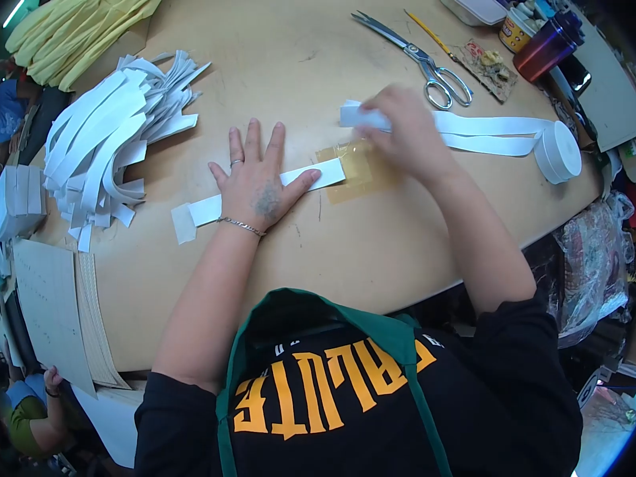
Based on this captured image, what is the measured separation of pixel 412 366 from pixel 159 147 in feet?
1.38

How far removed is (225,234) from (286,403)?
0.579ft

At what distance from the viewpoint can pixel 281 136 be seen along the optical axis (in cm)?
29.3

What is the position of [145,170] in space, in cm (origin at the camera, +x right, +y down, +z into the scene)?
(-26.8, -10.8, 30.2)

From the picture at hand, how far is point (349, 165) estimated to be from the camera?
0.982 ft

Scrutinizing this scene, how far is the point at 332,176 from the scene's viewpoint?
11.58 inches

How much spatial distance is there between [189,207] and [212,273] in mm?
120

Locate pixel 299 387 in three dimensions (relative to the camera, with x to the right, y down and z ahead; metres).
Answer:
(-0.014, 0.128, 0.182)

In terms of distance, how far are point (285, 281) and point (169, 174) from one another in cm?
22.9

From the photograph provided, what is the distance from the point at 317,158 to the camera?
0.30 m

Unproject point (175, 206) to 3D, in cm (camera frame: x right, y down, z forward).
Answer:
(-20.0, -4.7, 30.3)

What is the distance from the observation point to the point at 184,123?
28.7cm

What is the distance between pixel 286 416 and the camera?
6.09 inches

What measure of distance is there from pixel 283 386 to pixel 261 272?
0.15m

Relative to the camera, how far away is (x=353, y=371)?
8.16 inches

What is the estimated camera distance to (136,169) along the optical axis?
301 millimetres

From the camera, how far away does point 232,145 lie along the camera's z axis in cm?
28.9

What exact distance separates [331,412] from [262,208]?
21.8 cm
